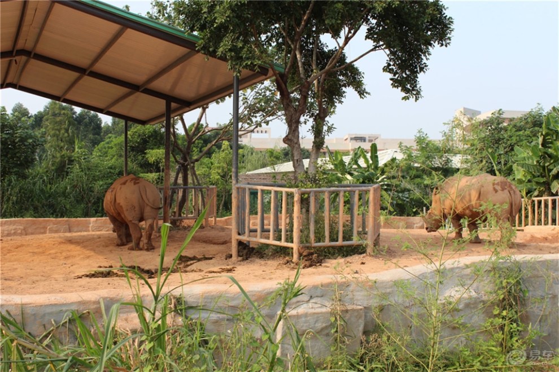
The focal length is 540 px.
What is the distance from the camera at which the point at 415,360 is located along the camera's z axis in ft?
17.2

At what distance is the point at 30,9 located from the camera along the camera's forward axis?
7.61 m

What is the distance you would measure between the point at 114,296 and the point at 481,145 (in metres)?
4.26

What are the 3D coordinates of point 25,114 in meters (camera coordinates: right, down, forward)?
(-17.57, -4.93, 37.28)

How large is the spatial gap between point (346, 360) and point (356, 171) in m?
11.8

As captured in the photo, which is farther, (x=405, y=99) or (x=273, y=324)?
(x=405, y=99)

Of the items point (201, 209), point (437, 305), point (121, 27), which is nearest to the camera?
point (437, 305)

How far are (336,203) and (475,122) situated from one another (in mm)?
8337

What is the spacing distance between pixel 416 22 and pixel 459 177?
3.88 meters

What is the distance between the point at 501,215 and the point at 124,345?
5708mm

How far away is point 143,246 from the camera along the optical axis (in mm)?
9250

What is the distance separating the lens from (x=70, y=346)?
3.74 meters

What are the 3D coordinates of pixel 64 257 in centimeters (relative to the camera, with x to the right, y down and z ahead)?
(-352, 117, 883)

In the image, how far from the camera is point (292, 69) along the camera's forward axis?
1012 cm

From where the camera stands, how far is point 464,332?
17.8 ft

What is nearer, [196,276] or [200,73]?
[196,276]

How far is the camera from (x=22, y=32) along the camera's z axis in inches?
345

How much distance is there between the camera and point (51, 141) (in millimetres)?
25688

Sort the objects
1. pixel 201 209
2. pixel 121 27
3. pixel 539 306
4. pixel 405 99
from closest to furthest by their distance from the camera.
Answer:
1. pixel 539 306
2. pixel 121 27
3. pixel 405 99
4. pixel 201 209

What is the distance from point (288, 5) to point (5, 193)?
1051 cm

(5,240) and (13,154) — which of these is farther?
(13,154)

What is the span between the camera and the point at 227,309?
5.25m

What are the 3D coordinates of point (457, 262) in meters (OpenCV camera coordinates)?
(2.00, 0.86, 6.05)
